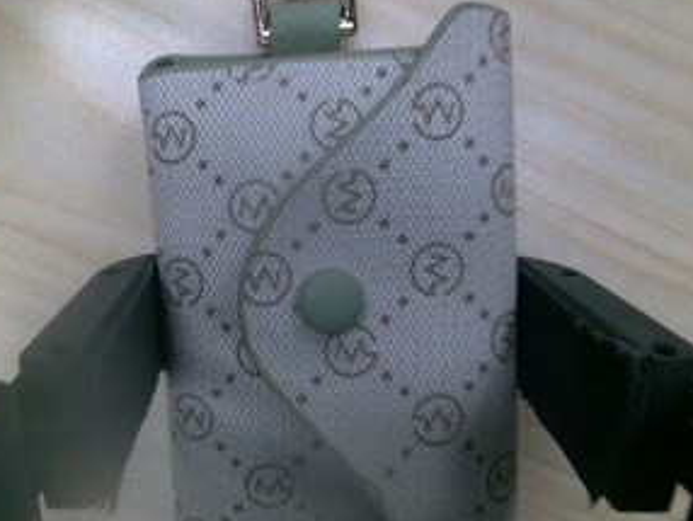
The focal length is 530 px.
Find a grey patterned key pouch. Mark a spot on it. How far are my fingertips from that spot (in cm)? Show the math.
Where the fingertips would meet: pixel (326, 287), depth ≈ 11.2 cm
Grey patterned key pouch: pixel (330, 158), depth ≈ 7.9 cm
Ahead = object depth − fingertip depth = 7.9 − 11.2 = -3.3 cm
Right of the fingertips ≈ -0.2 cm
Down from the fingertips ≈ -2.1 cm
Distance = √(ahead² + right² + down²) = √((-3.3)² + (-0.2)² + (-2.1)²) = 3.9 cm
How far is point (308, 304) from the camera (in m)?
0.081
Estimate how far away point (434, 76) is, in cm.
7.9
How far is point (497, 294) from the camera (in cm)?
8.5
